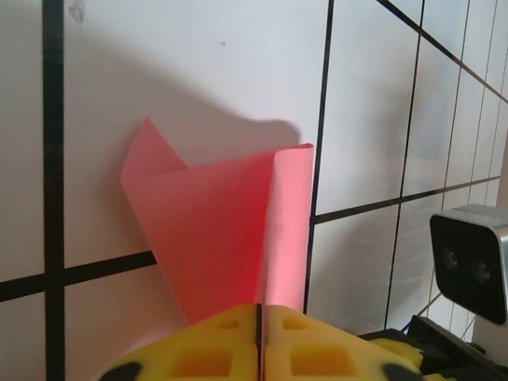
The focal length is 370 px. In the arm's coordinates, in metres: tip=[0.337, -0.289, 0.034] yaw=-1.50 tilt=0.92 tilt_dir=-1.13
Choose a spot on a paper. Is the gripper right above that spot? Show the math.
Paper: pixel (224, 223)
Spot straight below the gripper: (211, 300)
Gap right in the image ~ 0.005 m
Gap up in the image ~ 0.021 m
Image right, in the arm's axes = (cos(yaw), sin(yaw)) = (cos(-1.50), sin(-1.50)) = (0.071, -0.997)
Image up, in the arm's axes = (-sin(yaw), cos(yaw)) = (0.997, 0.071)
Move = gap right * image right + gap up * image up = 0.005 * (0.071, -0.997) + 0.021 * (0.997, 0.071) = (0.021, -0.003) m
Target = tip + move = (0.337, -0.289) + (0.021, -0.003) = (0.358, -0.292) m
Length of the move = sqrt(0.021**2 + (-0.003)**2) = 0.021 m
Lined up (within 0.02 m)? 0.021 >= 0.02, so no
